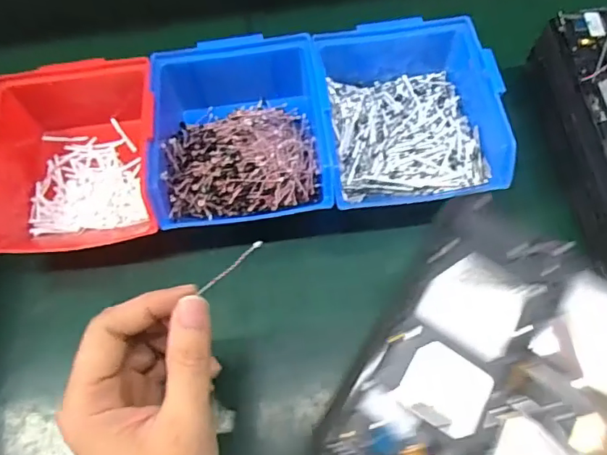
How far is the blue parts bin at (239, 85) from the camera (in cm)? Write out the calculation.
Opposite edges: (242, 35), (242, 222)
Actual size ≈ 14.0 cm
Apparent size = 222 − 35 = 187 px
Focal length ≈ 520 px
Depth = focal length × actual size ÷ apparent size = 520 × 14.0 ÷ 187 = 38.9 cm
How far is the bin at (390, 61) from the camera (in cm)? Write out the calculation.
Opposite edges: (325, 115), (506, 89)
Actual size ≈ 14.0 cm
Apparent size = √((506 − 325)² + (115 − 89)²) = 183 px
Depth = focal length × actual size ÷ apparent size = 520 × 14.0 ÷ 183 = 39.8 cm
